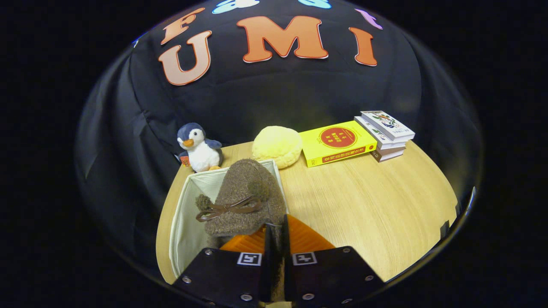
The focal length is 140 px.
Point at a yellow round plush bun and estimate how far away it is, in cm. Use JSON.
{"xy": [276, 146], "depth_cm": 40.0}
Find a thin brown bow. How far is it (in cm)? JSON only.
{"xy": [236, 208], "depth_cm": 11.9}
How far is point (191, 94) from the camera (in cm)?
50.3
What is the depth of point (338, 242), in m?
0.242
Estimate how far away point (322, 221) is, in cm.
29.9
